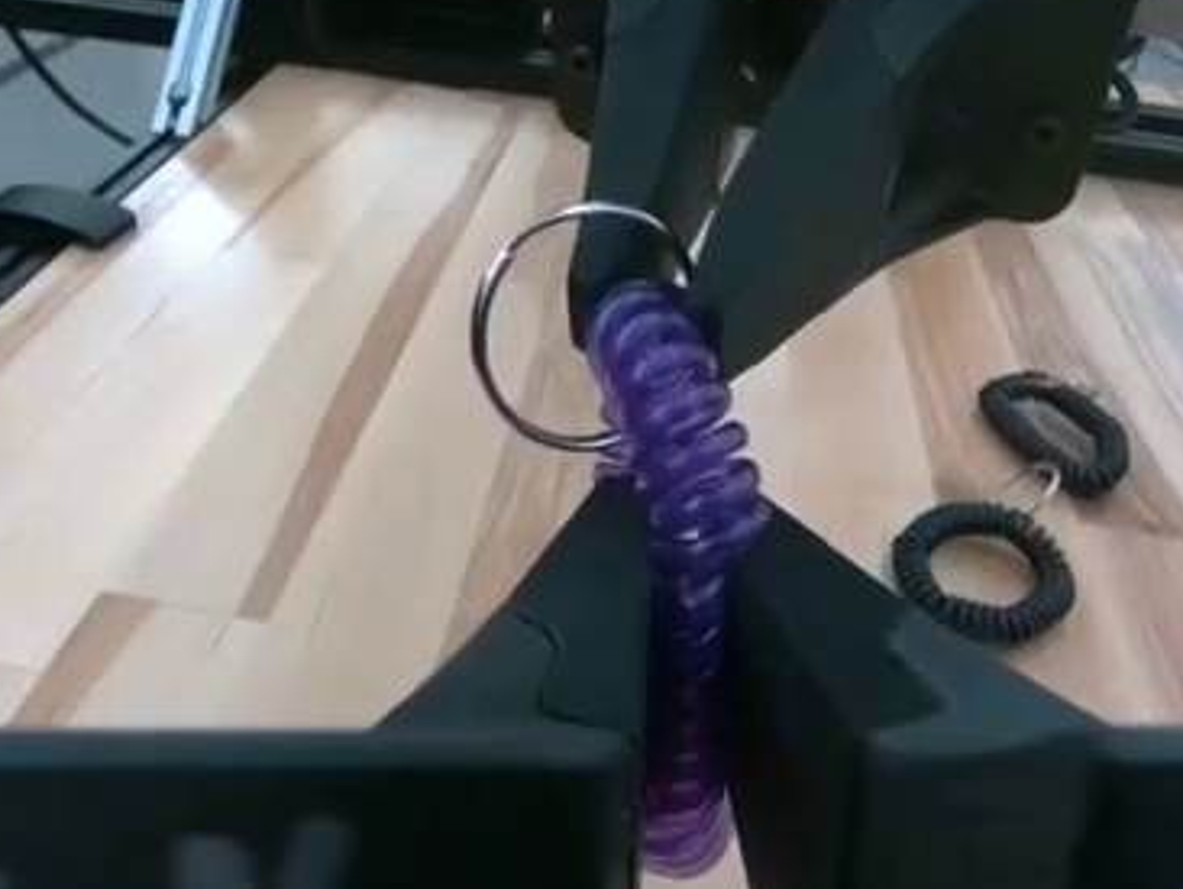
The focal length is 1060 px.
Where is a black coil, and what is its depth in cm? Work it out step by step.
Position in the image: (938, 531)
Edges: (925, 513), (1044, 632)
Apparent span = √((1044 - 925)² + (632 - 513)²) = 168 px
Physical span ≈ 4.4 cm
Depth = focal length × physical span / apparent span = 1060 × 4.4 / 168 = 27.8 cm
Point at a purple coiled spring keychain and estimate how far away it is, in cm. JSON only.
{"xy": [673, 444], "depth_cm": 9.1}
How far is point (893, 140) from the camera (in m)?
0.114
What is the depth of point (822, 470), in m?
0.327
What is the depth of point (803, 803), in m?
0.069
